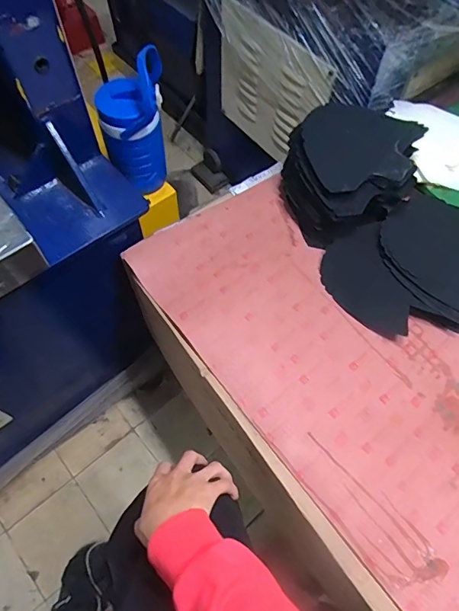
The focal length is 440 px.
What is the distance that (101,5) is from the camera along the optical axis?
2108 millimetres

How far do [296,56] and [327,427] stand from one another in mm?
862

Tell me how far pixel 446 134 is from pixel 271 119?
51.7 cm

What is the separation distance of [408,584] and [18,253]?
677 mm

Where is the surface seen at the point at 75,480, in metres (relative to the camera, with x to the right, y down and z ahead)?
(-0.413, 0.468, 1.165)

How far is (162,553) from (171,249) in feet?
1.73

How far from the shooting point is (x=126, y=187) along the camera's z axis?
0.83 meters

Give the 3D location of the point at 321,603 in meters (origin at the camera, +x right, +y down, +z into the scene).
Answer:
(0.221, 0.715, 1.045)

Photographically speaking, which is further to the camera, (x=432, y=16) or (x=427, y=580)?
(x=432, y=16)

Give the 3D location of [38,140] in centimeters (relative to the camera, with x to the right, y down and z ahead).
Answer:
(-30.9, -26.7, 70.4)

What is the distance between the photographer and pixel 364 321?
0.77 metres

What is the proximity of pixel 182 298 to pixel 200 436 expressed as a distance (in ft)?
2.00

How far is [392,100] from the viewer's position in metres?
1.00

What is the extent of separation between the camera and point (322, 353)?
727mm

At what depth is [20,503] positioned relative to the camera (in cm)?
113.0

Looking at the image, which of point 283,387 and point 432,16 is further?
point 432,16

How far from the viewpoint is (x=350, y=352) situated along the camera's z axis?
0.73 metres

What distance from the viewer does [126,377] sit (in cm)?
119.5

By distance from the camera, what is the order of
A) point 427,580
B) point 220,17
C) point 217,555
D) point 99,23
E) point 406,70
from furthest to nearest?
point 99,23, point 220,17, point 406,70, point 427,580, point 217,555

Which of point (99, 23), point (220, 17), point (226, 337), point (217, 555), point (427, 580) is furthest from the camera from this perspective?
point (99, 23)

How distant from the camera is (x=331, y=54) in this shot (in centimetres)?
95.9

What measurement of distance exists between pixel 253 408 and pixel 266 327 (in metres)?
0.14

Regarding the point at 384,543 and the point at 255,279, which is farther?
the point at 255,279
